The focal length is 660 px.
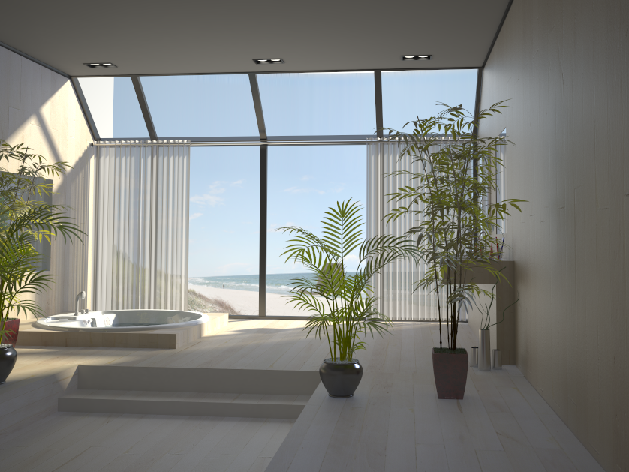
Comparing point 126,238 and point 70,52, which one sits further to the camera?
point 126,238

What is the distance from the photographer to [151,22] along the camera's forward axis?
559 centimetres

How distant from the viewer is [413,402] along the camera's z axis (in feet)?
12.5

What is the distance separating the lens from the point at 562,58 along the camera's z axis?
10.9ft

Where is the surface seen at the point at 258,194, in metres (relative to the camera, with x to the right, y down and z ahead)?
(-1.51, -1.12, 18.01)

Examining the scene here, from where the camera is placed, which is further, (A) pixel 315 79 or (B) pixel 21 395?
(A) pixel 315 79

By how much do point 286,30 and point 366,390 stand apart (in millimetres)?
3249

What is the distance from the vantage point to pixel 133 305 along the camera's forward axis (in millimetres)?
7930

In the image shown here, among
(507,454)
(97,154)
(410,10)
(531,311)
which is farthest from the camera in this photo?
(97,154)

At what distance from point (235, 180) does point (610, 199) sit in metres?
15.8

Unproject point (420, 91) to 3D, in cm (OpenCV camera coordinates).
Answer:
(286, -391, 1768)

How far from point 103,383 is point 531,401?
2.99m

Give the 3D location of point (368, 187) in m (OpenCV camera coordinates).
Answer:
(0.62, -0.56, 7.59)

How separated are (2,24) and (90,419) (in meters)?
3.47

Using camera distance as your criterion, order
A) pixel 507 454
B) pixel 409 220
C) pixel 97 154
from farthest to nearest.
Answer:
1. pixel 97 154
2. pixel 409 220
3. pixel 507 454

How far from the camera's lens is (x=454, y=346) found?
12.9ft

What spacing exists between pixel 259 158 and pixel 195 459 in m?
14.8

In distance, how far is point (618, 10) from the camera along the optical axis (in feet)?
7.95

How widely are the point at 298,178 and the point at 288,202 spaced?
0.69 meters

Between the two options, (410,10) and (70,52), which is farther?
(70,52)

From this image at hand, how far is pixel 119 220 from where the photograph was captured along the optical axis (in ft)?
26.1

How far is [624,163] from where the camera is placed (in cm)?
237

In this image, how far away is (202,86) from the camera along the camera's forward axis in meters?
17.7
